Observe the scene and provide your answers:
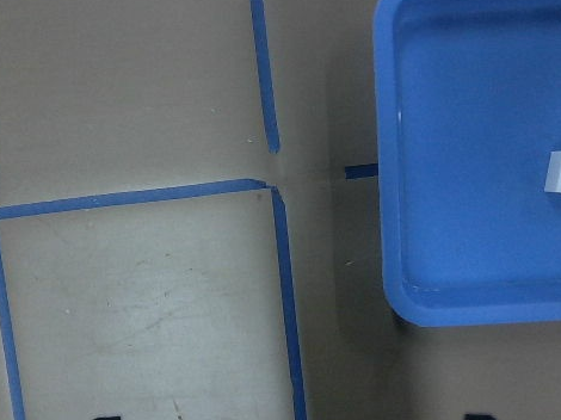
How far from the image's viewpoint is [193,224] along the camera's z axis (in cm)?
45.5

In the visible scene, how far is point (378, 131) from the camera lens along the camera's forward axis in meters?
0.419

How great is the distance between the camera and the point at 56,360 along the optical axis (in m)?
0.462

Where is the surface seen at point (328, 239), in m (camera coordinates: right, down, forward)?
(0.040, 0.024, 0.457)

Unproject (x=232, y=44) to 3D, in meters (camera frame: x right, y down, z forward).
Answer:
(-0.039, -0.133, 0.444)

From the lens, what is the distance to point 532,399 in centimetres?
47.1

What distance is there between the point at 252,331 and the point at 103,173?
18.1cm

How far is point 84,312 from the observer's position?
1.506ft

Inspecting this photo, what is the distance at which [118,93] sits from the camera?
446mm

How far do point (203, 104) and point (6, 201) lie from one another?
0.184 meters

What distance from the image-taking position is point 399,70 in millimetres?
445

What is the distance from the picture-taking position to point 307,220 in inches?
17.94

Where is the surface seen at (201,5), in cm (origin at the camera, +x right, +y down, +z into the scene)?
(-6.4, -16.4, 44.2)

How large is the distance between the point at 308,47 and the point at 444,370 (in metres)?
0.290

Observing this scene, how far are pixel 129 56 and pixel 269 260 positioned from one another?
7.93 inches

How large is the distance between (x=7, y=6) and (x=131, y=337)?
29.0cm

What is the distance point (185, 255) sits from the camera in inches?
17.99

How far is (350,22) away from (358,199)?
14.2 cm
